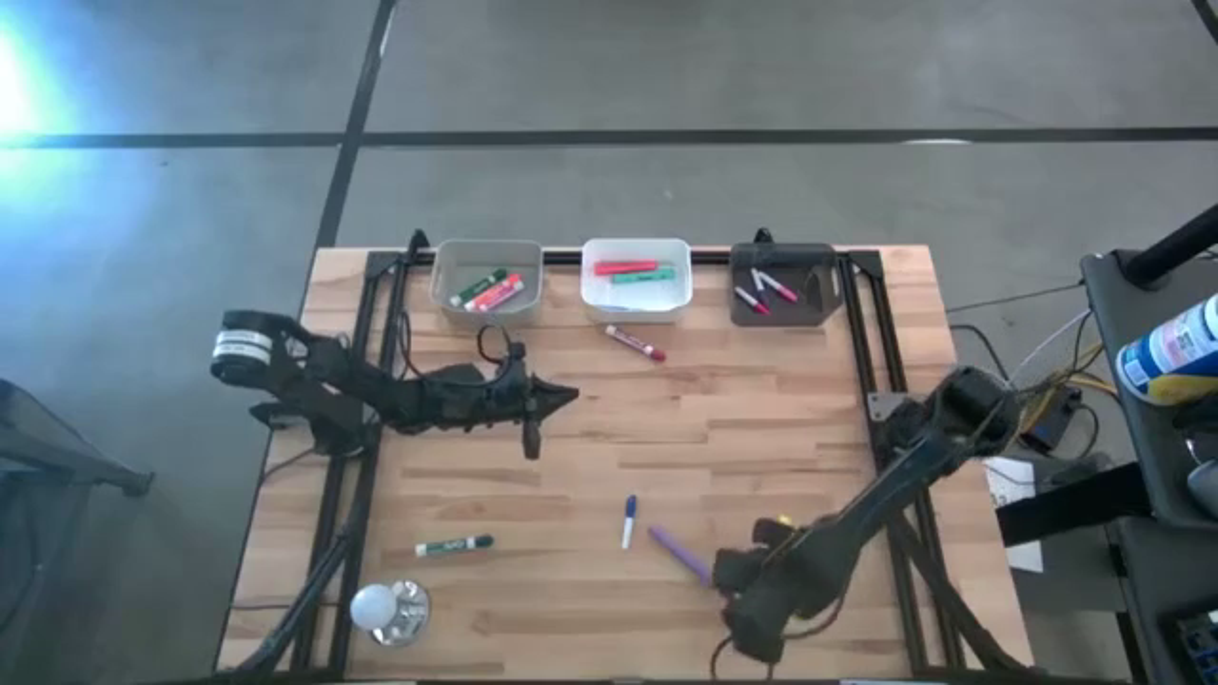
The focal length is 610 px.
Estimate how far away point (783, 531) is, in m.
0.870
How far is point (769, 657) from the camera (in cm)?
78.1
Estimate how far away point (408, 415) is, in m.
0.848
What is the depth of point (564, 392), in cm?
94.2
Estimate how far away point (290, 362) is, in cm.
76.6
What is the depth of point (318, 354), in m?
0.718
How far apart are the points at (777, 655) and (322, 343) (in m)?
0.693
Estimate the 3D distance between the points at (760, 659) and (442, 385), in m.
0.551
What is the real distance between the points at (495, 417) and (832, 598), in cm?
50.6
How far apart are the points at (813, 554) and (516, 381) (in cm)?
44.1
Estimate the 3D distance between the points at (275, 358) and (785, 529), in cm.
71.2
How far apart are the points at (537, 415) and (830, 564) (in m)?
0.449
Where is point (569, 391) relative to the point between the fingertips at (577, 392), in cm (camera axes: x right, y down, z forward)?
-1.1, -0.4, -0.9
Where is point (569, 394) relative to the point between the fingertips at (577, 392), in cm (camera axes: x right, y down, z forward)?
-1.1, 0.2, -1.4
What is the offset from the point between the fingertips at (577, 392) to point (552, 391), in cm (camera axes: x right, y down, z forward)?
-3.8, -0.4, -1.5
